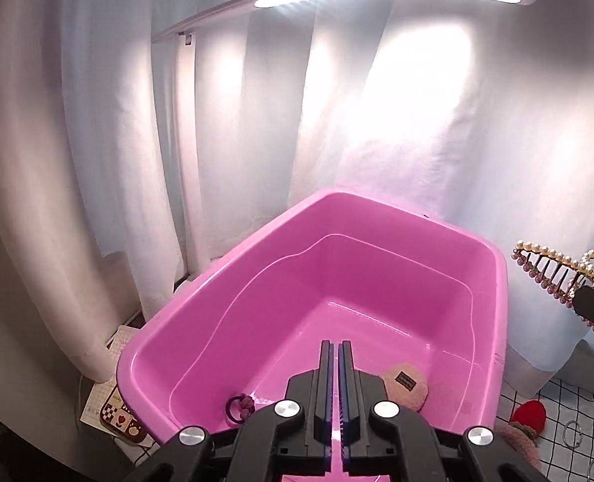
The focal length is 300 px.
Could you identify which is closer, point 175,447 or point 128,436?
point 175,447

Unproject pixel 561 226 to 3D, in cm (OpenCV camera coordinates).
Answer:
(29.4, -2.6, 24.6)

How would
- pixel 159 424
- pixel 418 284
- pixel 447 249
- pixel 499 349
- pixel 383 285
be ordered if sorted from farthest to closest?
1. pixel 383 285
2. pixel 418 284
3. pixel 447 249
4. pixel 499 349
5. pixel 159 424

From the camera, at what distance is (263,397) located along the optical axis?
1.127 ft

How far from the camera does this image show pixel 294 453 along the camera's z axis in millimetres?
60

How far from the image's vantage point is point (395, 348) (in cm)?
40.8

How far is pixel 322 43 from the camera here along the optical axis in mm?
315

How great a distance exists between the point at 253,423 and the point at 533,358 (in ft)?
1.371

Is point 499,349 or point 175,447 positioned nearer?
point 175,447

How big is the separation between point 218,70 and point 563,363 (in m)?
0.612

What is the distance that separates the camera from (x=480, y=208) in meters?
0.355

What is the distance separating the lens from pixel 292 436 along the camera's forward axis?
66 mm

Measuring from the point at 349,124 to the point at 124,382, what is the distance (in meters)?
0.394

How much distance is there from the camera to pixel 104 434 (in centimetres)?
27.9

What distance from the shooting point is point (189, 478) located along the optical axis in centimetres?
4.7

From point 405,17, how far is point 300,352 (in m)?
0.447

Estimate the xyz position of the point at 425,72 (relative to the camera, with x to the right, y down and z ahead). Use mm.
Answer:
(131, -189, 273)

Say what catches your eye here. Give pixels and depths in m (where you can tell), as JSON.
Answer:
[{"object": "beige fluffy scrunchie", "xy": [406, 385], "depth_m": 0.312}, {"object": "pink plastic tub", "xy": [186, 338], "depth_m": 0.239}, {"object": "dark purple hair tie", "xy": [238, 407]}, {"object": "patterned card", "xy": [112, 407], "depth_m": 0.304}]
